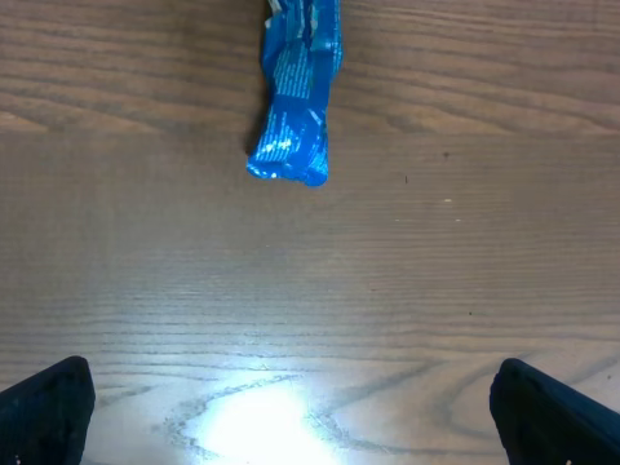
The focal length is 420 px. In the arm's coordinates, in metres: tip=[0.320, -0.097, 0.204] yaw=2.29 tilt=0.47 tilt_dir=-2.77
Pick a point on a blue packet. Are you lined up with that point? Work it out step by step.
Blue packet: pixel (302, 56)
Spot straight below the gripper: (239, 274)
Gap right in the picture ≈ 0.040 m
Gap up in the picture ≈ 0.147 m
Picture right, in the arm's axes = (cos(yaw), sin(yaw)) = (cos(2.29), sin(2.29)) = (-0.659, 0.752)
Picture up, in the arm's axes = (-sin(yaw), cos(yaw)) = (-0.752, -0.659)
Move = gap right · picture right + gap up · picture up = 0.040 · (-0.659, 0.752) + 0.147 · (-0.752, -0.659) = (-0.137, -0.067) m
Target = tip + move = (0.320, -0.097) + (-0.137, -0.067) = (0.183, -0.164) m
Length of the move = √((-0.137)² + (-0.067)²) = 0.153 m
Lined up (within 0.02 m)? 0.153 ≥ 0.02, so no
